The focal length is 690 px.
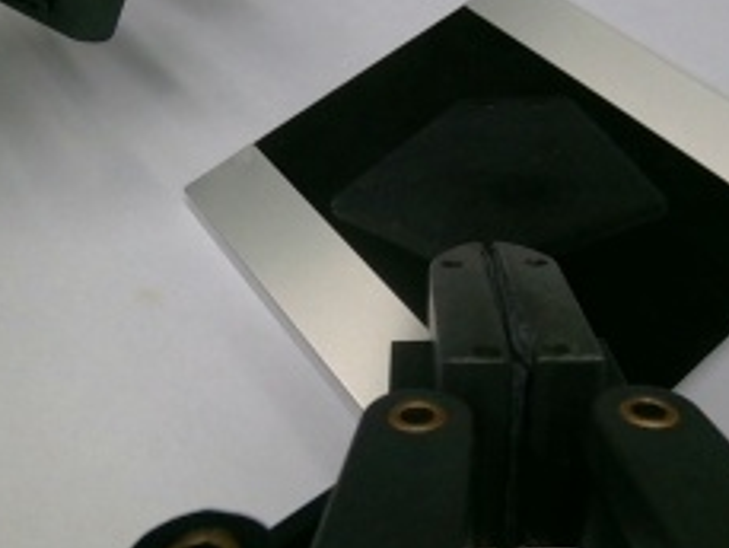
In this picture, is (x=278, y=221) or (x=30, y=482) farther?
(x=278, y=221)

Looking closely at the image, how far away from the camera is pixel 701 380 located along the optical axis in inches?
7.10

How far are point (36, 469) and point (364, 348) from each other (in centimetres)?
9.8

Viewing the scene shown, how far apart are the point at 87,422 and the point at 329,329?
0.246ft

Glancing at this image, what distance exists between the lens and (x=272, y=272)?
0.735ft

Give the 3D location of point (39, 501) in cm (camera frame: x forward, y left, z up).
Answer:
(20.1, 8.9, -6.2)

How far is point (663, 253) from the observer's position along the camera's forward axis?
199 millimetres

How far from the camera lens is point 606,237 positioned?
0.673ft

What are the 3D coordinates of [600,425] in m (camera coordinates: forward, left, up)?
(0.068, -0.024, -0.015)

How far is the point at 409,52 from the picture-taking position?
0.863 feet

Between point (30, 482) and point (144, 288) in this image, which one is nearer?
point (30, 482)

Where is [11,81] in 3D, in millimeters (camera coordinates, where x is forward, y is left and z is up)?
(299, 146, 81)

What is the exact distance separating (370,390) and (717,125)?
144mm

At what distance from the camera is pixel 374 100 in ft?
0.83

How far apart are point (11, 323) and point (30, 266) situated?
21 millimetres

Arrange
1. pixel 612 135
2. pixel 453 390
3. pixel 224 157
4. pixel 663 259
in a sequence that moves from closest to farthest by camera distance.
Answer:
pixel 453 390, pixel 663 259, pixel 612 135, pixel 224 157

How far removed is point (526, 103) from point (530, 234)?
56mm

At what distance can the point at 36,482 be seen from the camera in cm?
20.4

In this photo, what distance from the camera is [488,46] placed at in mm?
257

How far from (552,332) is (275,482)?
0.13 m

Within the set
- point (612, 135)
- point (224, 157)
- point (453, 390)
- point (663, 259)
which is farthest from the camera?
point (224, 157)

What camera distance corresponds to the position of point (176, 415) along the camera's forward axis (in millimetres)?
206
